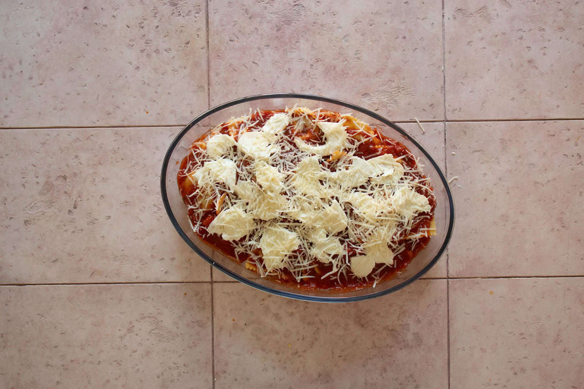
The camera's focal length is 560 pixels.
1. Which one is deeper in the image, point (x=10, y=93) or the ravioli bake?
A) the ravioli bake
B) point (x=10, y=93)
B
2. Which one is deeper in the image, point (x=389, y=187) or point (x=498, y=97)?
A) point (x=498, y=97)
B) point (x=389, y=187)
A
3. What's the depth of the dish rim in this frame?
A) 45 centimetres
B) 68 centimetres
B
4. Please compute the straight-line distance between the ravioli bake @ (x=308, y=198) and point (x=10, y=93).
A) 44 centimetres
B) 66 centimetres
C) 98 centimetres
A
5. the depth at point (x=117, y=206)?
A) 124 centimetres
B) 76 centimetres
B
